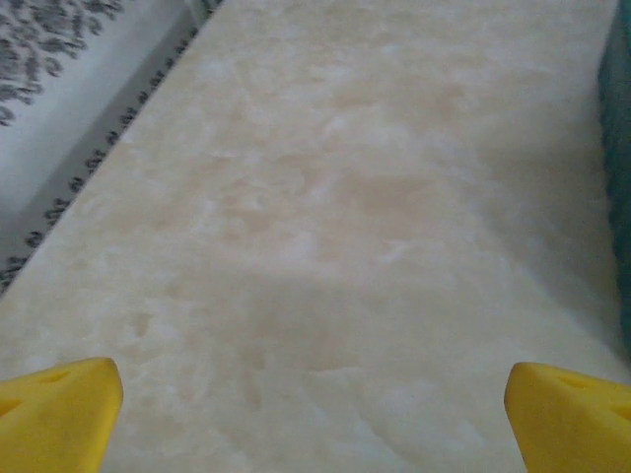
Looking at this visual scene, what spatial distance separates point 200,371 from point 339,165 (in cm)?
13.7

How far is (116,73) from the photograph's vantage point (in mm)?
366

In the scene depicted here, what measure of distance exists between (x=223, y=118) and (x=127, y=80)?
0.524ft

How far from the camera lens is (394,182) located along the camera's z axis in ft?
0.71

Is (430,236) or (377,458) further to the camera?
(430,236)

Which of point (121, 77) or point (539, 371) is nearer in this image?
point (539, 371)

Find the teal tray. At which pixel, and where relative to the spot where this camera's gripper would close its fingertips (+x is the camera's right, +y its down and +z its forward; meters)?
(620, 149), offset (0.128, -0.072, 0.064)

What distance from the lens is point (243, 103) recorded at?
292 millimetres

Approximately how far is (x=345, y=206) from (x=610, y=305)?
4.98 inches

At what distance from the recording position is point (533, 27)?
0.26 m

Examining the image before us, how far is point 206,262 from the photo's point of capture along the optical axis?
0.21m

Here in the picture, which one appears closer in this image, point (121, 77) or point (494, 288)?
point (494, 288)

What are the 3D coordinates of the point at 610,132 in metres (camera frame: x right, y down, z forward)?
(0.141, -0.050, 0.179)

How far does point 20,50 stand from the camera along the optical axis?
0.29 meters

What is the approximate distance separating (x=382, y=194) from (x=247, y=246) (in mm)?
79

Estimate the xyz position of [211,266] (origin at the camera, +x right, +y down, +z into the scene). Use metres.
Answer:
(-0.053, 0.015, 0.213)

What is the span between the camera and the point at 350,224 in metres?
0.21

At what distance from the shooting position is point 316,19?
0.34 m
